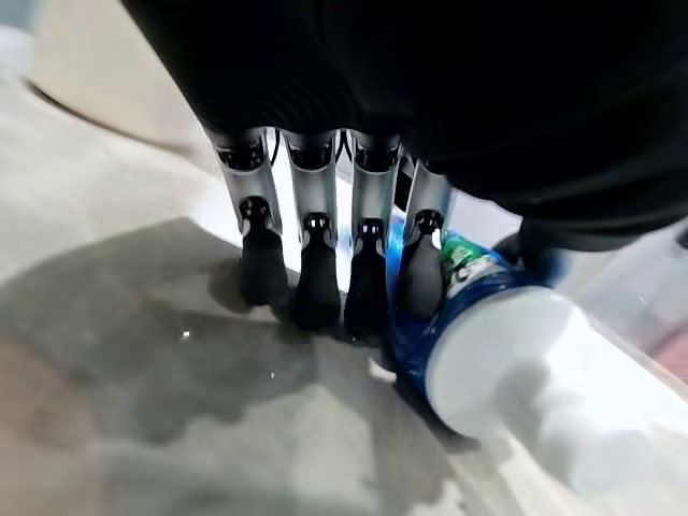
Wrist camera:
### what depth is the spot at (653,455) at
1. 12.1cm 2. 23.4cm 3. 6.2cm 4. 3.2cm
2

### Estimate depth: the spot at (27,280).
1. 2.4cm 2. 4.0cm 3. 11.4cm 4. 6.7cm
3

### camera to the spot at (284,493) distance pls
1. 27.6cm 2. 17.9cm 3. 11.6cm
3

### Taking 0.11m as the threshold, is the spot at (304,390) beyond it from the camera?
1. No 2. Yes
2

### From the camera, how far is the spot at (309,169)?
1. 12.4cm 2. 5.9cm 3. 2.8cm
1

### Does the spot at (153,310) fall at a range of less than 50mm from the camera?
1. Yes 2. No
2

